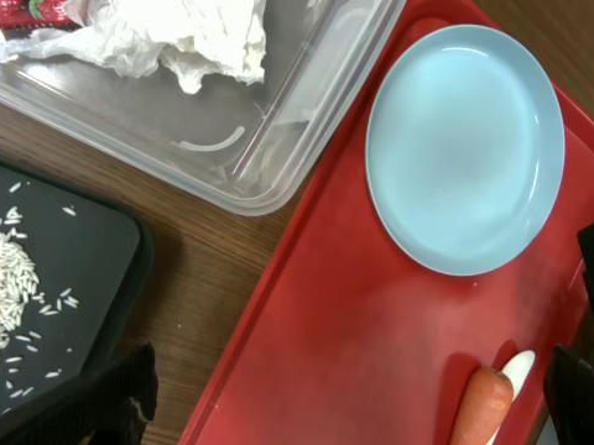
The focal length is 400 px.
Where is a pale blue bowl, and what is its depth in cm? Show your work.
Location: (467, 134)
Endpoints: (465, 26), (465, 275)
Size in pixels = 275 - 26 = 249 px
Real size ≈ 18.7 cm
Distance = focal length · real size / size in pixels = 400 · 18.7 / 249 = 30.0 cm
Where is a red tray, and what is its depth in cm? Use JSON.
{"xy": [368, 333], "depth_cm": 30.7}
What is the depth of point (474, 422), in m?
0.331
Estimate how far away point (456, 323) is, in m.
0.340
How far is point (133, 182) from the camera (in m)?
0.233
